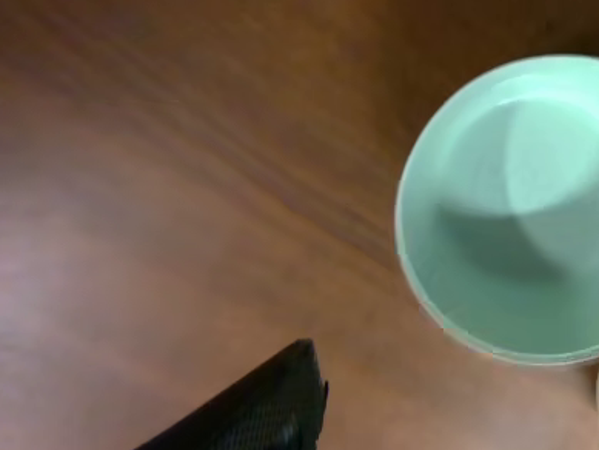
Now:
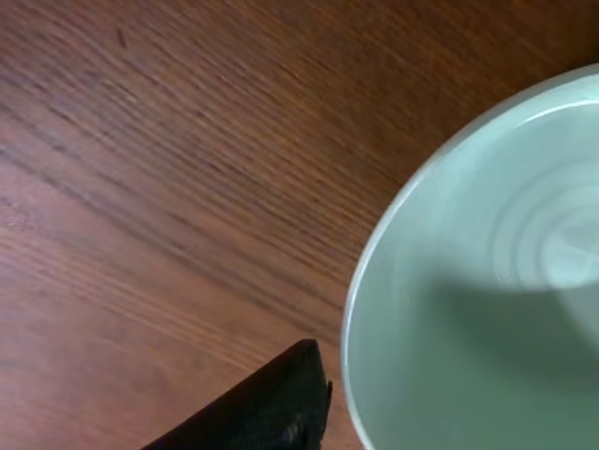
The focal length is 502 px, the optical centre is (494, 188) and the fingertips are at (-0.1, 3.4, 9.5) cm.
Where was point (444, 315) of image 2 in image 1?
[448, 233]
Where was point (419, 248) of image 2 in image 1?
[430, 189]
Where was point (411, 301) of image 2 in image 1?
[429, 224]
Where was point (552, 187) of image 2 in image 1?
[509, 148]
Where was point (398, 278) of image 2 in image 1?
[420, 208]
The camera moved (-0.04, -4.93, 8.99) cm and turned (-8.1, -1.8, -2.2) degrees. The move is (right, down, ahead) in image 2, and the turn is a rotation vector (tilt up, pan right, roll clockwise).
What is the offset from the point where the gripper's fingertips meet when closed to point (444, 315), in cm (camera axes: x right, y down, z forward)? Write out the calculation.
Same point in image 1: (448, 233)
Lens distortion: small
With the camera's turn undone = (448, 233) rotated by (8.1, 1.8, 2.2) degrees = (464, 160)
Disparity in y = 160 - 315 = -155 px
Pixels from centre = 160 - 188 = -28 px
Depth = (focal length * move down - pixels from centre * move ahead) / disparity = (502 * (-4.93) - (-28) * 8.99) / (-155) = (-2474.86 - (-251.72)) / (-155) = -2223.14 / (-155) = 14.3 cm
Right of the camera = (x - centre x) * depth / focal length = (444 - 494) * 14.3 / 502 = -1.4 cm
Down from the camera = (y - centre y) * depth / focal length = (315 - 188) * 14.3 / 502 = 3.6 cm
From the fingertips = (right, down, depth) - fingertips = (-1.4, 3.6, 14.3) - (-0.1, 3.4, 9.5) = (-1.3, 0.2, 4.8) cm
Would the fingertips close on that exact spot? no
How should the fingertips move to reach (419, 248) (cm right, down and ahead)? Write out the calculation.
Same point in image 1: (430, 189)
Lens distortion: small
With the camera's turn undone = (430, 189) rotated by (8.1, 1.8, 2.2) degrees = (447, 116)
Disparity in y = 116 - 248 = -132 px
Pixels from centre = 116 - 188 = -72 px
Depth = (focal length * move down - pixels from centre * move ahead) / disparity = (502 * (-4.93) - (-72) * 8.99) / (-132) = (-2474.86 - (-647.28)) / (-132) = -1827.58 / (-132) = 13.8 cm
Right of the camera = (x - centre x) * depth / focal length = (419 - 494) * 13.8 / 502 = -2.1 cm
Down from the camera = (y - centre y) * depth / focal length = (248 - 188) * 13.8 / 502 = 1.6 cm
From the fingertips = (right, down, depth) - fingertips = (-2.1, 1.6, 13.8) - (-0.1, 3.4, 9.5) = (-2.0, -1.8, 4.3) cm
Would the fingertips close on that exact spot? no
